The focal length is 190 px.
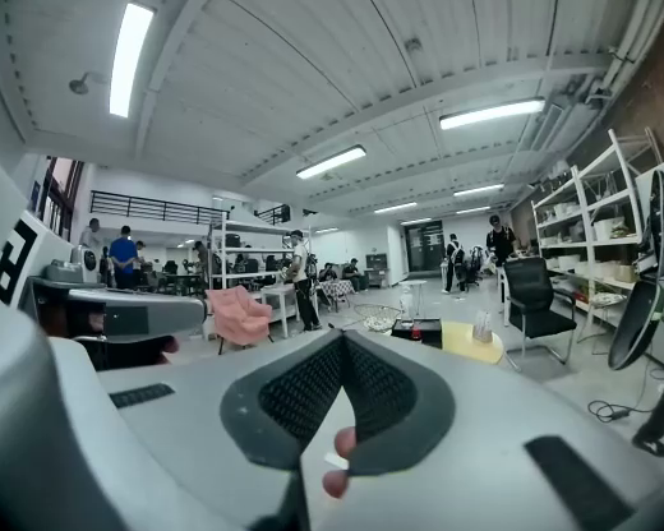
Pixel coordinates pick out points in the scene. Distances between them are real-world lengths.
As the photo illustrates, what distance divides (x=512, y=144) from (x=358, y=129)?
295.5cm

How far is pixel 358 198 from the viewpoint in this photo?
5.27m

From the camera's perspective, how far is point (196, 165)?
2840 mm

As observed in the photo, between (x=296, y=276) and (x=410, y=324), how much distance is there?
7.406 ft

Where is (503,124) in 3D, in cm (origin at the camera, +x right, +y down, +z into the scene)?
(259.4, -203.1, 177.7)

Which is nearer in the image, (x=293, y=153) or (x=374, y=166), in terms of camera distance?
(x=293, y=153)

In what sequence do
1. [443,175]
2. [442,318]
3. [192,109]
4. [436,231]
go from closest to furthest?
[192,109], [442,318], [443,175], [436,231]

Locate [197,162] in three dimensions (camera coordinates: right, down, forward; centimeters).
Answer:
(-246.4, -175.7, 277.6)

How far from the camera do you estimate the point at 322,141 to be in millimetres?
2253

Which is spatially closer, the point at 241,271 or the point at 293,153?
the point at 293,153

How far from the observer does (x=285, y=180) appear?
392.1 cm

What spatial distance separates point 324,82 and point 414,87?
0.99m

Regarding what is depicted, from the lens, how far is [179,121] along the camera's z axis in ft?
5.60

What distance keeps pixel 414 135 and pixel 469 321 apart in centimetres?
312.7

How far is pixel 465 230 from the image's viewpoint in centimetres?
503.5

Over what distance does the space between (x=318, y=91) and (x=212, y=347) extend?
370.9 cm

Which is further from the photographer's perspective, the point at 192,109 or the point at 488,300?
the point at 488,300

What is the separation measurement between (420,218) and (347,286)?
3143 millimetres

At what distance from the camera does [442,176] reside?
12.658 ft

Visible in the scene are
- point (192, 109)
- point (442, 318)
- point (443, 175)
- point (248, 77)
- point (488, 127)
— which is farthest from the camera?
point (443, 175)

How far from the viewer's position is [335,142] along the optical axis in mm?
2599

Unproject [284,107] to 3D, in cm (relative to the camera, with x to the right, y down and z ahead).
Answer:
(-59.7, -183.2, 179.2)

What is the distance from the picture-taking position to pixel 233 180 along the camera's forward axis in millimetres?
3501
